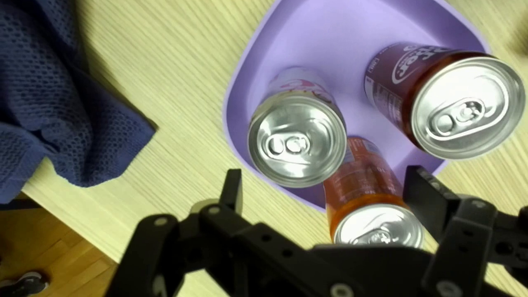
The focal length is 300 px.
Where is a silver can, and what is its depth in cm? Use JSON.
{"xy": [298, 132], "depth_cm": 15.8}
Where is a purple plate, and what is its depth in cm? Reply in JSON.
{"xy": [325, 35], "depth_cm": 23.8}
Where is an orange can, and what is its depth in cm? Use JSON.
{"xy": [371, 217], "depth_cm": 17.6}
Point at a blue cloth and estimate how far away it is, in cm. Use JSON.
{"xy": [67, 123], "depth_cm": 23.4}
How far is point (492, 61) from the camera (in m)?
0.141
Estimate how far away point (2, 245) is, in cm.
133.7
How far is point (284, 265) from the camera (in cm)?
8.1
